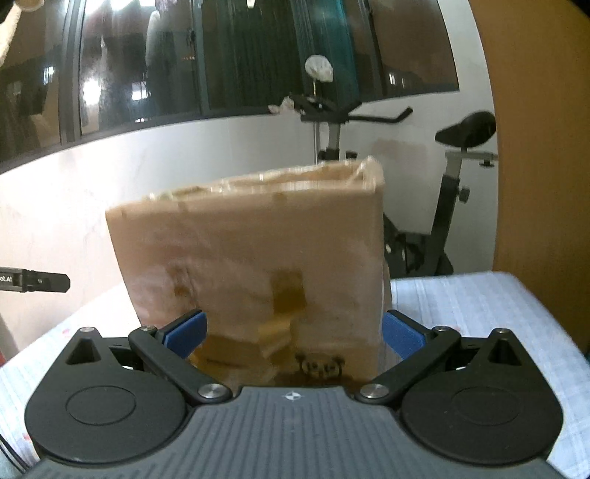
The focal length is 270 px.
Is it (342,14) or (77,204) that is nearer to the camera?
(77,204)

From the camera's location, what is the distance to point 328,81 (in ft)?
4.881

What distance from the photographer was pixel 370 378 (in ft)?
0.757

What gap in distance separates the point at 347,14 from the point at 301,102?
3.117ft

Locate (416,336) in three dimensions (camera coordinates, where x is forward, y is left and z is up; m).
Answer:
(0.090, -0.045, -0.034)

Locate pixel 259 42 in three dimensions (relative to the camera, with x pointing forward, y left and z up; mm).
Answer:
(1395, 231, 1295)

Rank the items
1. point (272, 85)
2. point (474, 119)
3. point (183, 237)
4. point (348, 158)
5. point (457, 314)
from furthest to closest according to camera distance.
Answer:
point (272, 85), point (348, 158), point (474, 119), point (457, 314), point (183, 237)

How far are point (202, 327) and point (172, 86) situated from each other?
1504mm

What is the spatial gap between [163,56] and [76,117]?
0.567 meters

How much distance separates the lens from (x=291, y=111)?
1.499 metres

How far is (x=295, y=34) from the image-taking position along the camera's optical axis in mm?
1523

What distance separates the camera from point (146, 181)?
108.0 centimetres

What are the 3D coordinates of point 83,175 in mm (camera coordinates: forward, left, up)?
(897, 914, 297)

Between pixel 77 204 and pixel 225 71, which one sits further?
pixel 225 71

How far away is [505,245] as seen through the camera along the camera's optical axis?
0.456 m

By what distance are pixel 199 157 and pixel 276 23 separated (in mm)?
1166

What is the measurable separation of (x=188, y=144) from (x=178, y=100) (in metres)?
0.309

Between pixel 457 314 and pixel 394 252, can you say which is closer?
pixel 457 314

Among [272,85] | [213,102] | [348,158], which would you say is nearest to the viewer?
[348,158]

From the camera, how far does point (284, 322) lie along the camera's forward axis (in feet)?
0.673

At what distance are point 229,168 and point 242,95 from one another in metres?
0.487

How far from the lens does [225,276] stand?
0.229 m

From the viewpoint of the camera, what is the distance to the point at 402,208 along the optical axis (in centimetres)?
131.0
